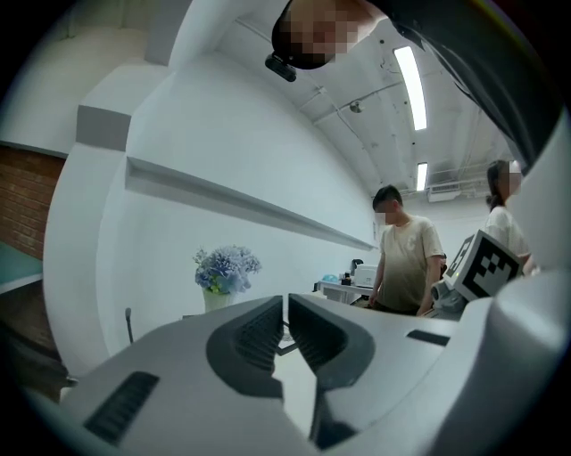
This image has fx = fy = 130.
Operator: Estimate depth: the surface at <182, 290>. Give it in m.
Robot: Roughly 0.69 meters.
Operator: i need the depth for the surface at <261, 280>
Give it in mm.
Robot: Somewhere near 1116 millimeters.
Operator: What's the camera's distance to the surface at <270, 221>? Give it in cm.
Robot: 128 centimeters or so.
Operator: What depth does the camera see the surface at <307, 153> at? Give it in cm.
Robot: 175 centimeters or so.
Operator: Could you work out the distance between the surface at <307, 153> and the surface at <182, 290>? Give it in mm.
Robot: They're about 2051 millimeters apart.
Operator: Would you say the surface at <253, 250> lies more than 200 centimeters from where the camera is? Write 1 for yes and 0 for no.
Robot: 0
